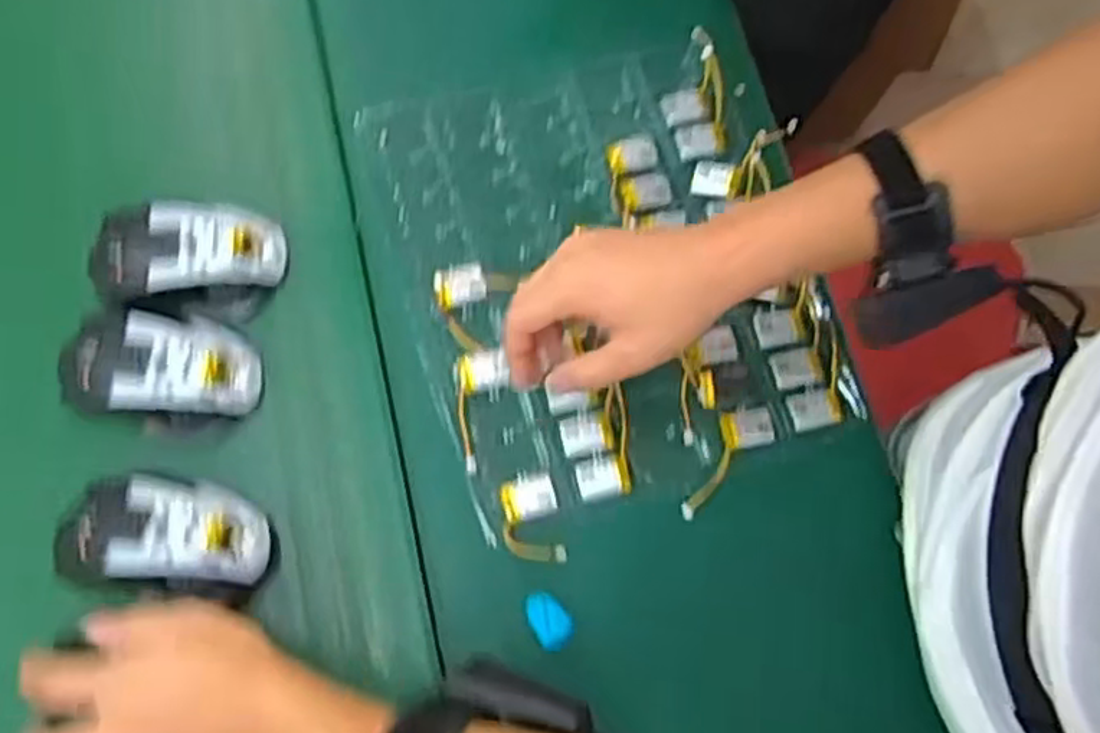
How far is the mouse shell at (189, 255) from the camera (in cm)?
58.5
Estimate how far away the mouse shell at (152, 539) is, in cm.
52.4
